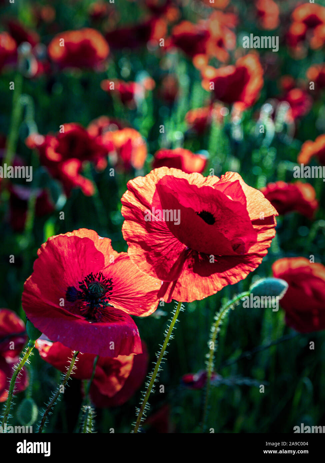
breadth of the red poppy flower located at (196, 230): 7 centimetres
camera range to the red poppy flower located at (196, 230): 33 centimetres
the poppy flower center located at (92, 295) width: 2 centimetres
